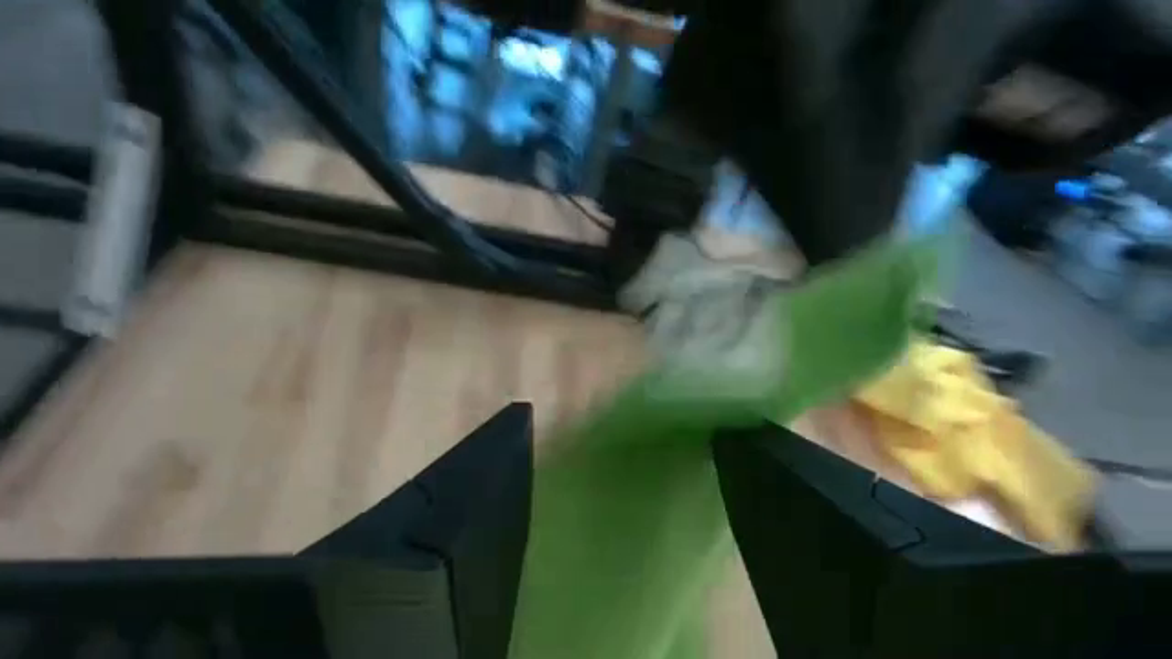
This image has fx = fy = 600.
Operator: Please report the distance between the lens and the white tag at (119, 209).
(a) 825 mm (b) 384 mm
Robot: (b) 384 mm
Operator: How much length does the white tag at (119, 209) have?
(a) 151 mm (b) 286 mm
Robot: (a) 151 mm
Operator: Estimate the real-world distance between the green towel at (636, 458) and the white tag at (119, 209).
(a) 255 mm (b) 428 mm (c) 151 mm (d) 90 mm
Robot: (b) 428 mm
